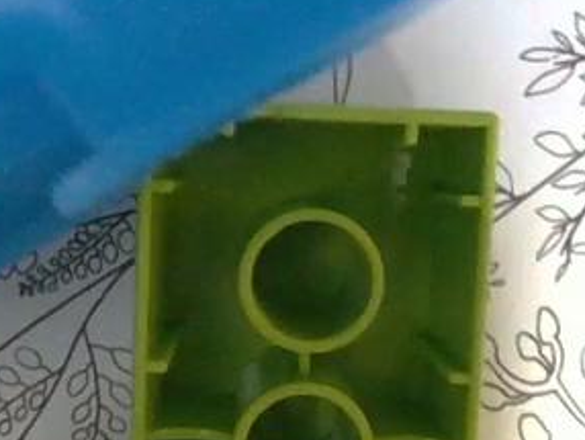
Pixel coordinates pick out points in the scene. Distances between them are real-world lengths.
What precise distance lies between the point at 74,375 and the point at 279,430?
2.5 centimetres

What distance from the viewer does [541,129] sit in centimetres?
9.6

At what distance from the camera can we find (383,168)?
84 millimetres

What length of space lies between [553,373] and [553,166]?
2.5 cm

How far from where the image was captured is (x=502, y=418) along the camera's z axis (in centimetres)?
9.8

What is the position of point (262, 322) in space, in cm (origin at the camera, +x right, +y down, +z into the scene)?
(-0.3, 0.9, 7.3)

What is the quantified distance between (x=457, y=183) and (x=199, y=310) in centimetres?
3.0

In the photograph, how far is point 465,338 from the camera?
0.249ft

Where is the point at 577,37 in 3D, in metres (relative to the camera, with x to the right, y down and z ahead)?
(0.034, -0.022, 0.096)

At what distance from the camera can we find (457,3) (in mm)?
94

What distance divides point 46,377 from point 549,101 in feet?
0.22

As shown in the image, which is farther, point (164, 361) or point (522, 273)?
point (522, 273)

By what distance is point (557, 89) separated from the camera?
0.316ft

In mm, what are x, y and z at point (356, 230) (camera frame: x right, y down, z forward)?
(6, 1, 72)

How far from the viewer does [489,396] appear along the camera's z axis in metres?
0.10

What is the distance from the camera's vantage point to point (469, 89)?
95 mm

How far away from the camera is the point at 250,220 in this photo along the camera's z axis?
8.4 cm

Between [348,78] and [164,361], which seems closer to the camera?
[164,361]

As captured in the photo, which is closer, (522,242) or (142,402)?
(142,402)

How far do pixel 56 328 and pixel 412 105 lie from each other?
49mm
